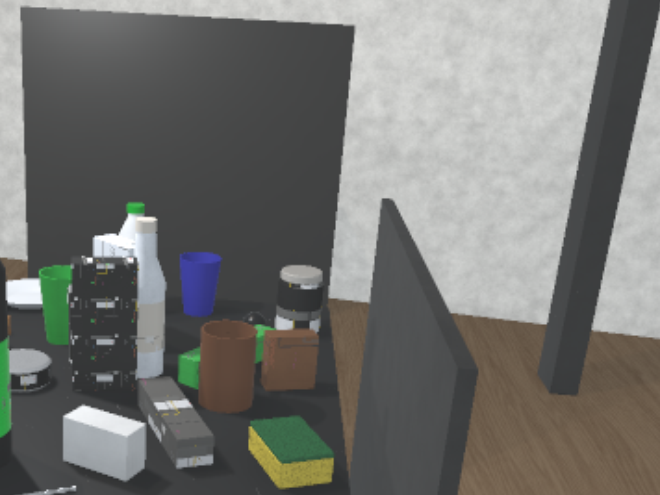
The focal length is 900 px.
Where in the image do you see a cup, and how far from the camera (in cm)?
[56,303], 135.4 cm

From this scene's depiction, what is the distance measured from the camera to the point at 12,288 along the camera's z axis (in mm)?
1593

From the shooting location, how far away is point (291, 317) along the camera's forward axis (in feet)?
4.922

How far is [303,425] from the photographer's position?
109.9cm

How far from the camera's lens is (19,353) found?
4.075ft

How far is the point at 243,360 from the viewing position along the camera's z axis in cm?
119.0

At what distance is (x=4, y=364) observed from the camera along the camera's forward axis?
975 millimetres

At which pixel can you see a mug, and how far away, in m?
(227, 366), 1.183 m

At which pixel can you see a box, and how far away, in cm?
(104, 323), 120.3 cm

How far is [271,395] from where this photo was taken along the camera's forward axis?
127.1cm

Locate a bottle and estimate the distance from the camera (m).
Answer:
(149, 301), 1.259 m

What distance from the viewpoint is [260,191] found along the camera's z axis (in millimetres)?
1837
